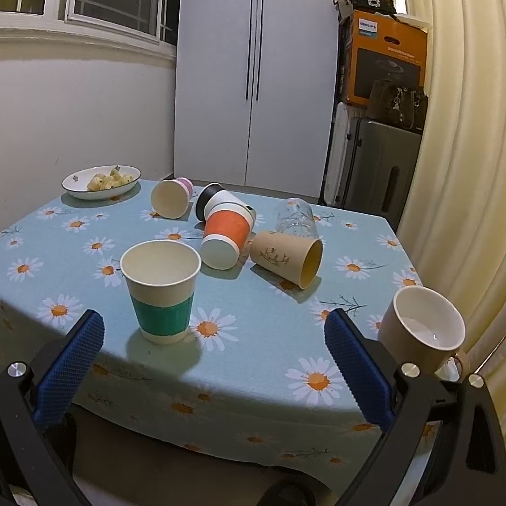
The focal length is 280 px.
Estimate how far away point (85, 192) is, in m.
0.549
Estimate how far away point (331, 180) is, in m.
1.524
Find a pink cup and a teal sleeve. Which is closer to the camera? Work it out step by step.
Pink cup: at (172, 197), depth ~ 51.1 cm
Teal sleeve: at (162, 317), depth ~ 24.5 cm
Depths: 24.5 < 51.1
Closer: teal sleeve
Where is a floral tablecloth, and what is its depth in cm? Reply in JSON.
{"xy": [261, 343], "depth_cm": 27.8}
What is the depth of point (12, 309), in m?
0.291
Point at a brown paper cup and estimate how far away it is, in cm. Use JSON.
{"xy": [286, 257], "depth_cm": 34.2}
